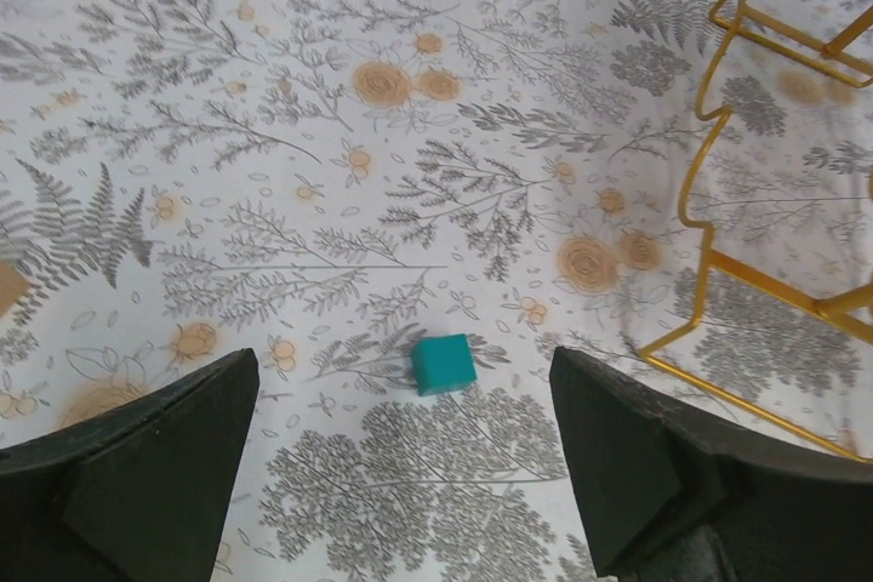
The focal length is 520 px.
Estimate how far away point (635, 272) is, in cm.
33.2
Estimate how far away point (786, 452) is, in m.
0.076
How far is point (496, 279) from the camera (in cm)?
31.1
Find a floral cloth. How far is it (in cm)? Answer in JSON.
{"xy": [313, 181], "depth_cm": 31.4}
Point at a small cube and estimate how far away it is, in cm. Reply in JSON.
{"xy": [441, 358], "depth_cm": 26.0}
